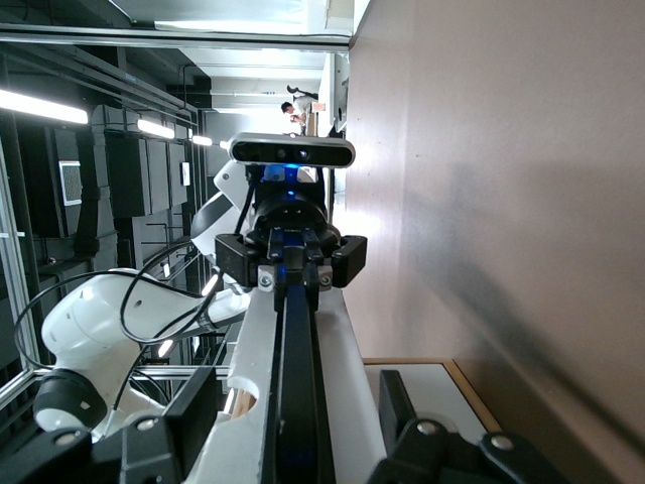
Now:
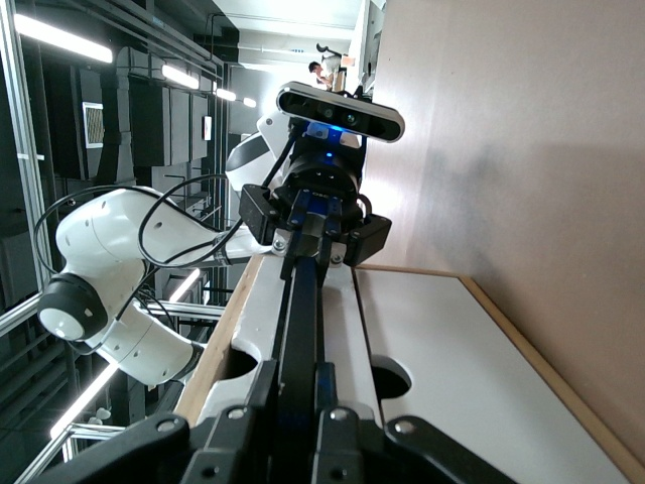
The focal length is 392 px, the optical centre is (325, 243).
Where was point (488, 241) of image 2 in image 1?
[463, 318]
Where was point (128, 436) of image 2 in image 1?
on the gripper
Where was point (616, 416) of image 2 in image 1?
out of view
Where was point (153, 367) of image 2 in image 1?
hidden
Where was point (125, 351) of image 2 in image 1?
hidden
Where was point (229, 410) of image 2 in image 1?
on the gripper
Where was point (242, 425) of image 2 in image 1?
on the gripper
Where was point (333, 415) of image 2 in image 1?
on the gripper
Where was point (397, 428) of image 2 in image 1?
on the gripper
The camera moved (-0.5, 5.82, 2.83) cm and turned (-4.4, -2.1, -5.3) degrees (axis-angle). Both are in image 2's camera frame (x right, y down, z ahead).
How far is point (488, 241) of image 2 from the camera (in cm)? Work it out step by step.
Same point in image 1: (463, 318)
Lens distortion: small
With the camera's turn undone = (463, 318) rotated by (4.4, 2.1, 5.3) degrees = (471, 301)
Shift in y = 301 - 241 = 60 px
Pixels from centre = 301 - 243 = 58 px
Depth = (focal length × move down - pixels from centre × move ahead) / shift = (392 × 5.82 - 58 × 2.83) / 60 = (2281.44 - 164.14) / 60 = 2117.3 / 60 = 35.3 cm
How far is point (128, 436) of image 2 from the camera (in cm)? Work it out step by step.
Same point in image 1: it moves with the camera, so can't triangulate
Depth ≈ 10.5 cm
